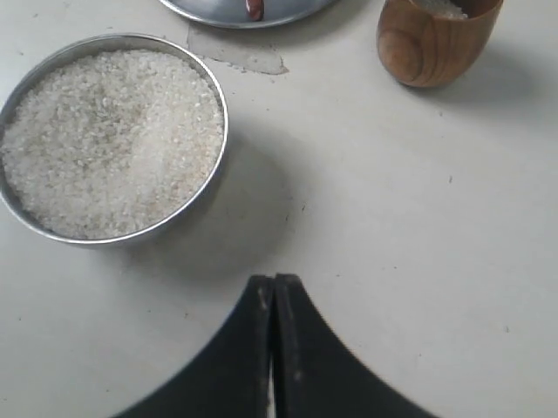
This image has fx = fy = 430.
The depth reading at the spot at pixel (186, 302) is 276 mm.
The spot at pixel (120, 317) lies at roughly 274 mm from the camera.
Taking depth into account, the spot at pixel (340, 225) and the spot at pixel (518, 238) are 117 mm apart.
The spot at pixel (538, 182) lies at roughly 302 mm from the camera.
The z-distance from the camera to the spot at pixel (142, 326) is 271 mm.
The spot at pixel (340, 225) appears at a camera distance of 293 mm.
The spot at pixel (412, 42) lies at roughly 279 mm from the camera.
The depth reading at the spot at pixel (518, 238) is 288 mm.
